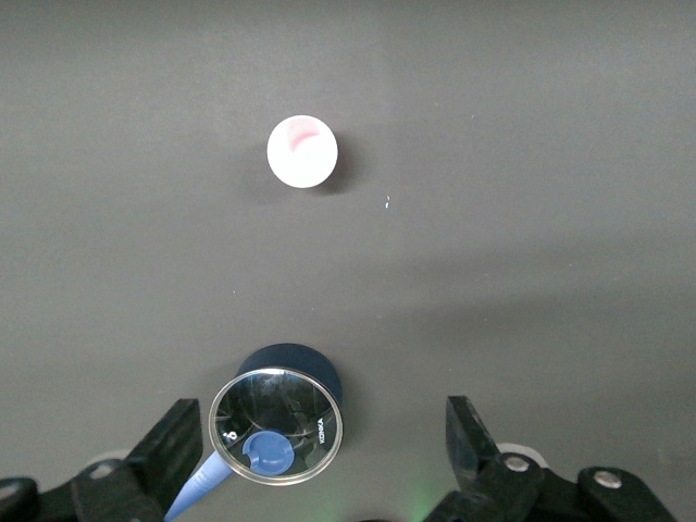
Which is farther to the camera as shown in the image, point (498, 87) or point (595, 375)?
point (595, 375)

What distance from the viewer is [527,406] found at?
61.4 centimetres

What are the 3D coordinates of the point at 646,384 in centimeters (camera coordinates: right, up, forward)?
(42.5, -17.1, 60.1)

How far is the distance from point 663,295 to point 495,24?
41.9cm

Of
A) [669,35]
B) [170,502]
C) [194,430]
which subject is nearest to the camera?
[170,502]

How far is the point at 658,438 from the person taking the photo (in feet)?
2.045

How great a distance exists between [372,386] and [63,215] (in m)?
0.483

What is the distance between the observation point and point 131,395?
0.625 metres

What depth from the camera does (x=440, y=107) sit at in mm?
512

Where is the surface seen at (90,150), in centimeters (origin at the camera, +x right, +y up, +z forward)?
(-33.4, 14.7, 53.5)

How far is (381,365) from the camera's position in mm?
604

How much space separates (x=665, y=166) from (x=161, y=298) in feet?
2.237

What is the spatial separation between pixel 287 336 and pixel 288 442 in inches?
5.89

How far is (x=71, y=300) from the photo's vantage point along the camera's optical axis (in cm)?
58.9

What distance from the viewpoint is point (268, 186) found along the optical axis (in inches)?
21.35

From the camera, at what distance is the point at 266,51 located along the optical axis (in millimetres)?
501

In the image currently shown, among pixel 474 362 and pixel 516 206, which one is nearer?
pixel 516 206

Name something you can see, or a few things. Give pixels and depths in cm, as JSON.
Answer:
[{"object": "cup", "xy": [301, 151], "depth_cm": 46.9}]
